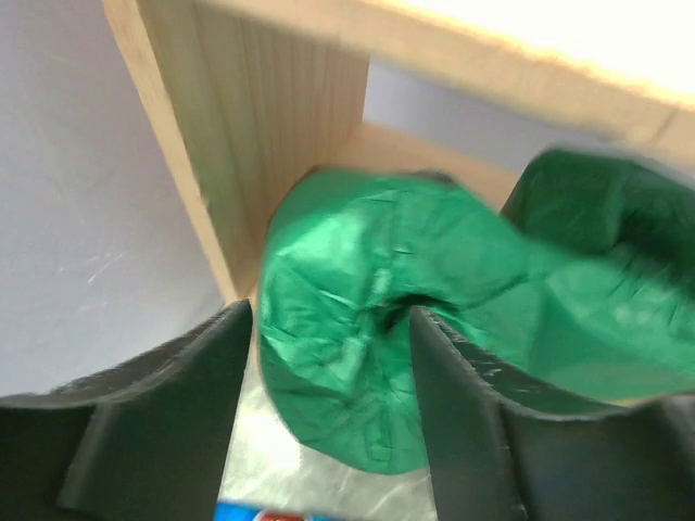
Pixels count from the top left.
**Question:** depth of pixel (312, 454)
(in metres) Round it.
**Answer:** 0.43m

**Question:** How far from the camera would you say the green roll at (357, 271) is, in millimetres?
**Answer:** 146mm

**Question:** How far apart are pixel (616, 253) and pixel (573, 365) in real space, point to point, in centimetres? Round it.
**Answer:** 5cm

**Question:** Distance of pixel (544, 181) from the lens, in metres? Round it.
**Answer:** 0.19m

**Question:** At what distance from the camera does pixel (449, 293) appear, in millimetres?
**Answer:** 151mm

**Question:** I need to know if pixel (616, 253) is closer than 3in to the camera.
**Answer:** no

